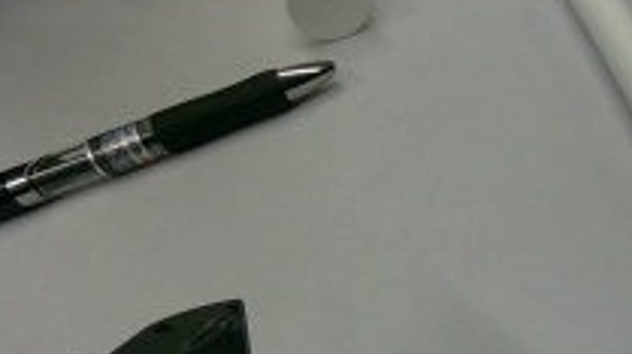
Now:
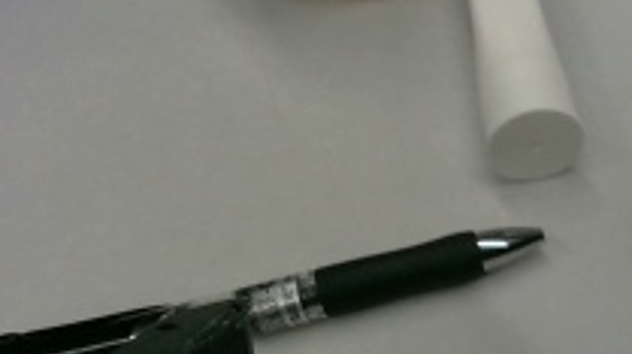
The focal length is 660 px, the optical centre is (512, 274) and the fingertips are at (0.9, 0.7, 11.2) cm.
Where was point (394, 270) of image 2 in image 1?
[216, 107]
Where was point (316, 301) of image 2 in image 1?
[154, 139]
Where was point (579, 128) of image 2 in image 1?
out of view
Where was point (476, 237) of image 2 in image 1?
[277, 72]
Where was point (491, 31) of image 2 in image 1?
out of view
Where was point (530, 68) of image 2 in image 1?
out of view
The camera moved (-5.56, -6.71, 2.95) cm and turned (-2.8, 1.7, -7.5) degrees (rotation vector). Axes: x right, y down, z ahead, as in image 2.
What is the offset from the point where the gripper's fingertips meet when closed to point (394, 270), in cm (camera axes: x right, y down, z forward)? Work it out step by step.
Same point in image 1: (216, 107)
Lens distortion: small
Corrected for the turn = (216, 107) rotated by (2.8, -1.7, 7.5) degrees = (215, 30)
Disparity in y = 30 - 270 = -240 px
Pixels from centre = 30 - 274 = -244 px
Depth = (focal length · move down - pixels from centre · move ahead) / disparity = (660 · (-6.71) - (-244) · 2.95) / (-240) = (-4428.6 - (-719.8)) / (-240) = -3708.8 / (-240) = 15.5 cm
Right of the camera = (x - centre x) · depth / focal length = (394 - 512) · 15.5 / 660 = -2.8 cm
Down from the camera = (y - centre y) · depth / focal length = (270 - 274) · 15.5 / 660 = -0.1 cm
From the fingertips = (right, down, depth) - fingertips = (-2.8, -0.1, 15.5) - (0.9, 0.7, 11.2) = (-3.7, -0.8, 4.3) cm
If I closed now, would that point be between the fingertips? no
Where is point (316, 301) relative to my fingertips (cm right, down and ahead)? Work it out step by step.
Same point in image 1: (154, 139)
Lens distortion: small
Corrected for the turn = (154, 139) rotated by (2.8, -1.7, 7.5) degrees = (147, 54)
Disparity in y = 54 - 301 = -247 px
Pixels from centre = 54 - 274 = -220 px
Depth = (focal length · move down - pixels from centre · move ahead) / disparity = (660 · (-6.71) - (-220) · 2.95) / (-247) = (-4428.6 - (-649)) / (-247) = -3779.6 / (-247) = 15.3 cm
Right of the camera = (x - centre x) · depth / focal length = (316 - 512) · 15.3 / 660 = -4.5 cm
Down from the camera = (y - centre y) · depth / focal length = (301 - 274) · 15.3 / 660 = 0.6 cm
From the fingertips = (right, down, depth) - fingertips = (-4.5, 0.6, 15.3) - (0.9, 0.7, 11.2) = (-5.4, -0.1, 4.1) cm
If I closed now, would that point be between the fingertips? no
